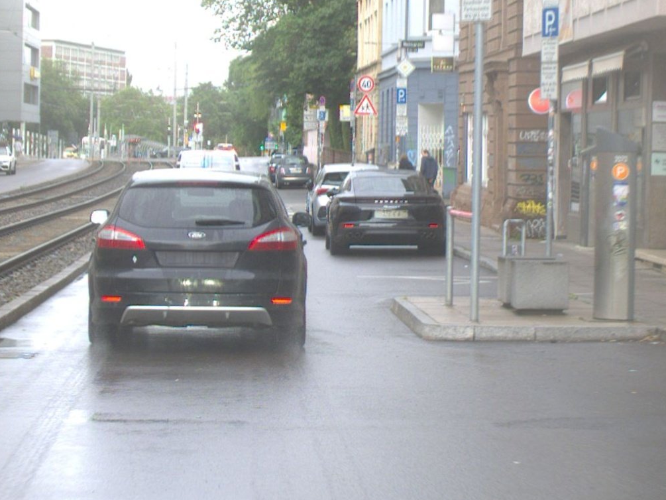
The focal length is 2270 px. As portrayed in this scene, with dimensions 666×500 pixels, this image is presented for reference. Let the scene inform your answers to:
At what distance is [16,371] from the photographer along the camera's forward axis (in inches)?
658

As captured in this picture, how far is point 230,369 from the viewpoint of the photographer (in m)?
17.2

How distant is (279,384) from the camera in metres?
16.4

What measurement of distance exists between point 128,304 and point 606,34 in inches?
796

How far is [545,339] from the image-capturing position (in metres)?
19.9

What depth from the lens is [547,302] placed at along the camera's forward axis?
70.7ft

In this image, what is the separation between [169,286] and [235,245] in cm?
61

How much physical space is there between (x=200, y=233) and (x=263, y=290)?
26.0 inches

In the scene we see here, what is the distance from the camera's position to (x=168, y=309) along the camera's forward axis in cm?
1755

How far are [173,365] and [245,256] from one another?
1.01 m

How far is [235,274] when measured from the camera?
17.6 metres

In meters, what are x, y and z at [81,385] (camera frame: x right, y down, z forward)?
(-1.74, 0.93, 15.64)

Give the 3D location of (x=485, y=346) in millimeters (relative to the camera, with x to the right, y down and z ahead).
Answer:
(1327, 836, 19889)

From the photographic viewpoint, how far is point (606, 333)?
19.9 metres

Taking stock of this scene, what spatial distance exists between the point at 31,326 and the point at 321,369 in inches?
168

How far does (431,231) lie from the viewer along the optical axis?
3724cm

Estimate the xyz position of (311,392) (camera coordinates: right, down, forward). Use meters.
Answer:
(-0.14, 0.97, 15.53)

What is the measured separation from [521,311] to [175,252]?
6.13 meters
